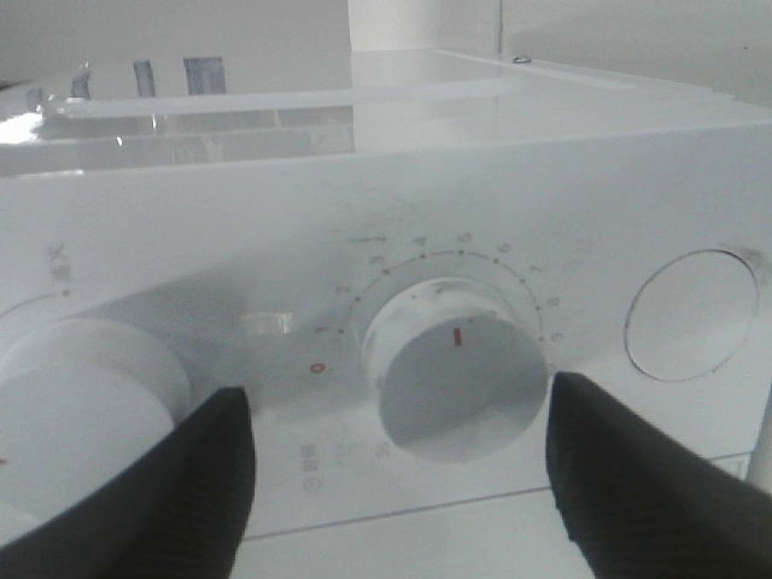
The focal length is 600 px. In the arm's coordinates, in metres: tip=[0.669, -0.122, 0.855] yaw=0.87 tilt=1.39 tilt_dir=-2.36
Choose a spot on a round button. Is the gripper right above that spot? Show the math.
Round button: at (692, 315)
Spot straight below the gripper: (386, 423)
Gap right in the image: about -0.014 m (as if seen from straight overhead; perspective puts the point's pixel right of the landing spot)
Gap up in the image: about 0.013 m
Image right, in the arm's axes = (cos(yaw), sin(yaw)) = (cos(0.87), sin(0.87)) = (0.645, 0.764)
Image up, in the arm's axes = (-sin(yaw), cos(yaw)) = (-0.764, 0.645)
Move = gap right * image right + gap up * image up = -0.014 * (0.645, 0.764) + 0.013 * (-0.764, 0.645) = (-0.019, -0.002) m
Goal = tip + move = (0.669, -0.122) + (-0.019, -0.002) = (0.650, -0.124) m
Distance to move = sqrt((-0.019)^2 + (-0.002)^2) = 0.019 m
Lined up (within 0.02 m)? 0.019 < 0.02, so yes
